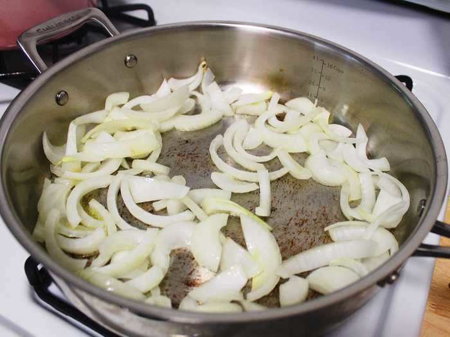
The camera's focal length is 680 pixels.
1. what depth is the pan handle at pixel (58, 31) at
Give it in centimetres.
roughly 52.8 cm
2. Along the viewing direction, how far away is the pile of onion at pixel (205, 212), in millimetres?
roughly 516 mm
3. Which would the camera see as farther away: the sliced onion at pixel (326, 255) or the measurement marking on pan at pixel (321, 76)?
the measurement marking on pan
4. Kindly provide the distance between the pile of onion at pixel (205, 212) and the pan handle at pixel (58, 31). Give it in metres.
roughly 0.180 m
